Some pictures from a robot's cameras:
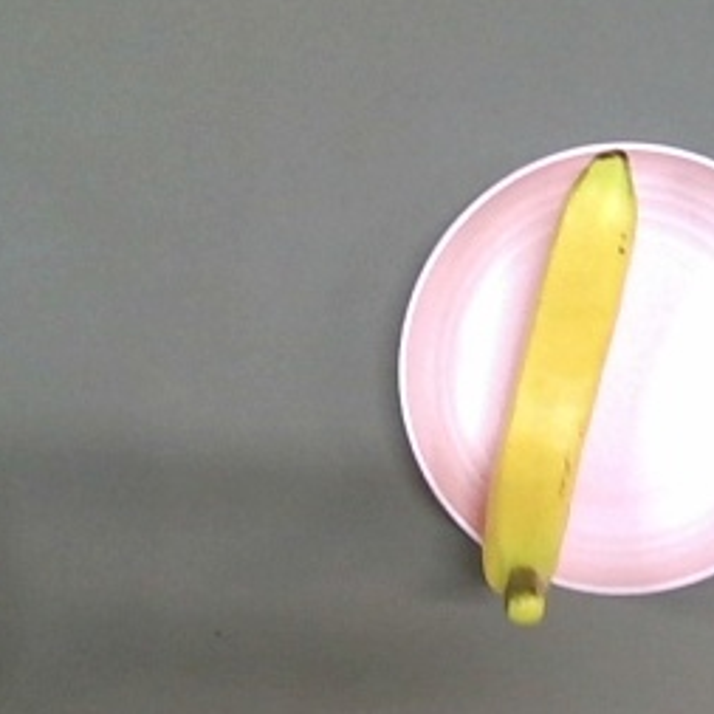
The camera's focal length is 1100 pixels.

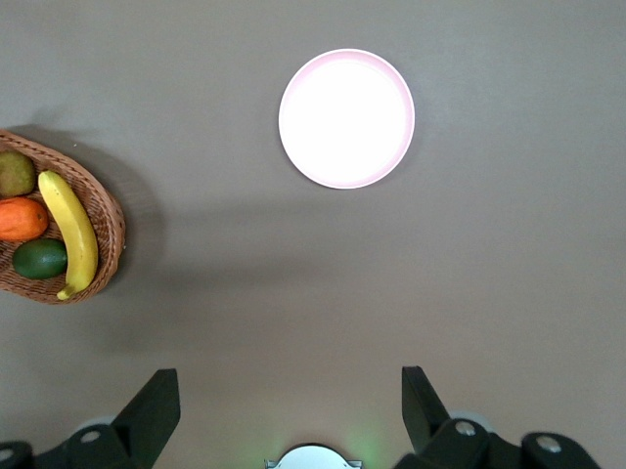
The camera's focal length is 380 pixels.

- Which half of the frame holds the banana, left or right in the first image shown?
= right
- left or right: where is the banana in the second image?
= left
